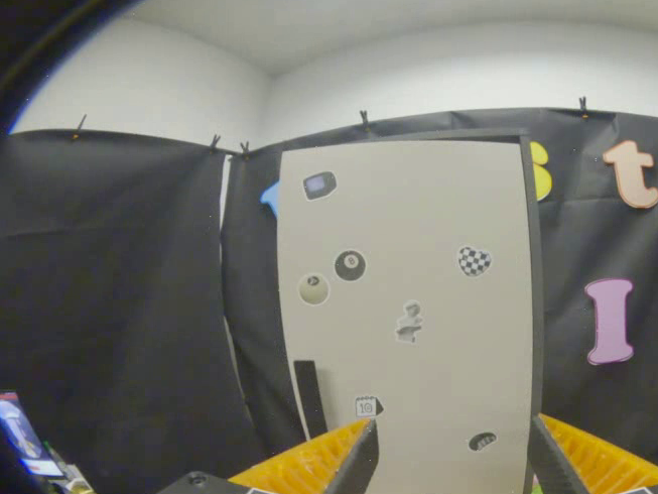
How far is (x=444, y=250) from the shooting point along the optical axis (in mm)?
428

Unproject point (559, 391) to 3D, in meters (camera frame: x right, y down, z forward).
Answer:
(0.729, 0.535, 0.779)

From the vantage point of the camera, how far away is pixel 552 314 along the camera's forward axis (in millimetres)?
845

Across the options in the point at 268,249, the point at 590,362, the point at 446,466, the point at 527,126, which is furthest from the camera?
the point at 268,249

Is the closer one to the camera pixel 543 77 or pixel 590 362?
pixel 590 362

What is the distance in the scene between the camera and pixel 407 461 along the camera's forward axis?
388mm

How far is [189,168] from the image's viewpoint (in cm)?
134.8

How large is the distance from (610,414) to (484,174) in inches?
41.58

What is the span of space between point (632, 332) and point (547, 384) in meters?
0.362

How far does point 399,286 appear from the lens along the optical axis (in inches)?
17.02

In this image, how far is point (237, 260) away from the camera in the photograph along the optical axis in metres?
1.331

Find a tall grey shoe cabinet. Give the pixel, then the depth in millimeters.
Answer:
(407, 332), 420 millimeters

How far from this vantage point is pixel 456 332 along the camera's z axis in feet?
1.330

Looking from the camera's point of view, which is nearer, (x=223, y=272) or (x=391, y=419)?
(x=391, y=419)

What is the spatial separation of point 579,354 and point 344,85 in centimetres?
188.2

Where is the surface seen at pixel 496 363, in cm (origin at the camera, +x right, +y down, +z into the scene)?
(22.5, 18.3, 38.4)

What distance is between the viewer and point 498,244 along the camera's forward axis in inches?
16.34

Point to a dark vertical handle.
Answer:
(308, 397)

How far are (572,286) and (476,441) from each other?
29.57 inches
